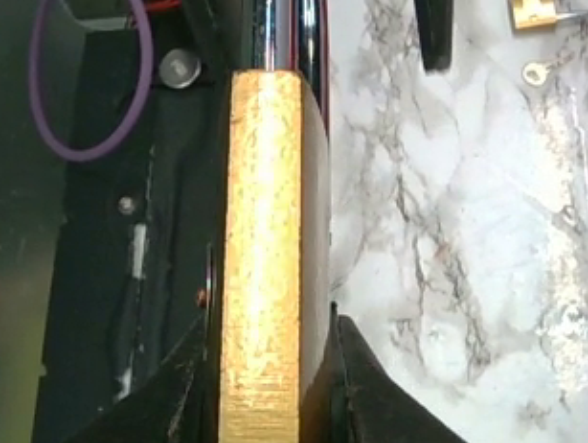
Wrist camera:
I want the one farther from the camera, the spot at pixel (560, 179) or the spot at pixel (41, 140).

the spot at pixel (41, 140)

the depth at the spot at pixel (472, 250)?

roughly 0.444 metres

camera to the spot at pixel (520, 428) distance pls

roughly 0.407 metres

